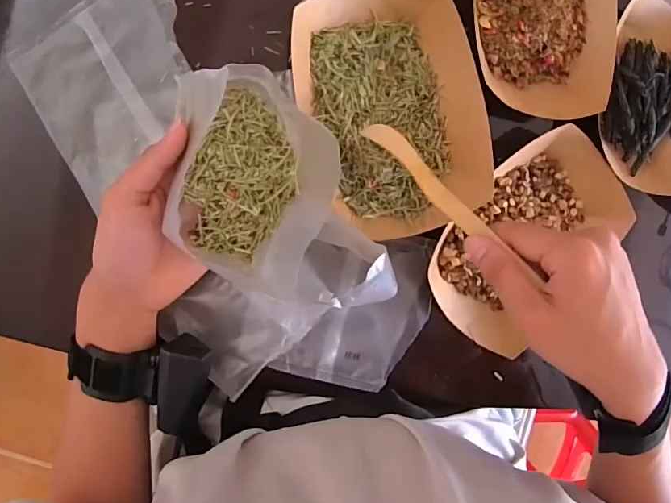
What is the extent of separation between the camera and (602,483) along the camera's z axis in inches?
11.67

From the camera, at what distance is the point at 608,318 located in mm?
230

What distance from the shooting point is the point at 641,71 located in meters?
0.34

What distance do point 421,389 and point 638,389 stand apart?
0.20 m

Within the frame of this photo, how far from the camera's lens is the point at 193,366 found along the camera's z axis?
0.32 metres

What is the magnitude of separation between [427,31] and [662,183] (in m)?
0.24

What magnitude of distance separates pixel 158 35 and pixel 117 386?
0.24m

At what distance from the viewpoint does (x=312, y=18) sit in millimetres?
302

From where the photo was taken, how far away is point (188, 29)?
309 millimetres

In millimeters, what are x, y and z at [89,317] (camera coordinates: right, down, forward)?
(-162, 43, 296)

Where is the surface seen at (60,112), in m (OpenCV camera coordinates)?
(-0.195, -0.096, 0.301)

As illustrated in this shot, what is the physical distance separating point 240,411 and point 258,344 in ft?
0.24

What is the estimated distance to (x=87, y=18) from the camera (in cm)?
28.9

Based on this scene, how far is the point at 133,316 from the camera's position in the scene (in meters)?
0.30

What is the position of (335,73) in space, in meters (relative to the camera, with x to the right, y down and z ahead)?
(-0.001, -0.119, 0.318)

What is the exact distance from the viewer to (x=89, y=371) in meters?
0.30

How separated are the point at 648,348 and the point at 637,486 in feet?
0.36
